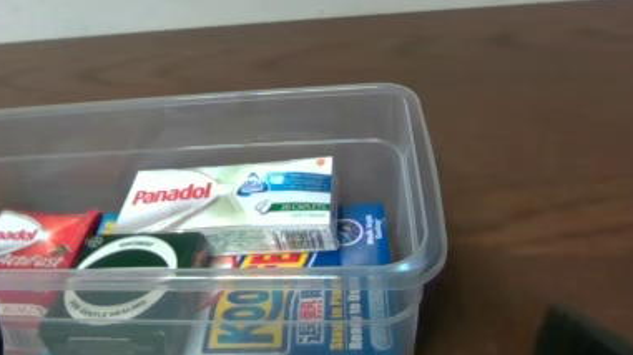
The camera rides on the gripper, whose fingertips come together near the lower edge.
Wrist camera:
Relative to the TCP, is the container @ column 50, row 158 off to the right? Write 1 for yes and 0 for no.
0
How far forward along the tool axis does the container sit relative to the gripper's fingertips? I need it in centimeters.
23.7 centimetres
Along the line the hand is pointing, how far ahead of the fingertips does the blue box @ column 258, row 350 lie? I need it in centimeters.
10.5 centimetres
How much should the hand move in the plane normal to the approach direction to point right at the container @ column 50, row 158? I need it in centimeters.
left: 13.9 centimetres; down: 7.7 centimetres
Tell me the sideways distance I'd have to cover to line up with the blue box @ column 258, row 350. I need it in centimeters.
left: 0.4 centimetres
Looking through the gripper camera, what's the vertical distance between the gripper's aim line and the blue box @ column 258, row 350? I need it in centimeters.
down: 10.6 centimetres
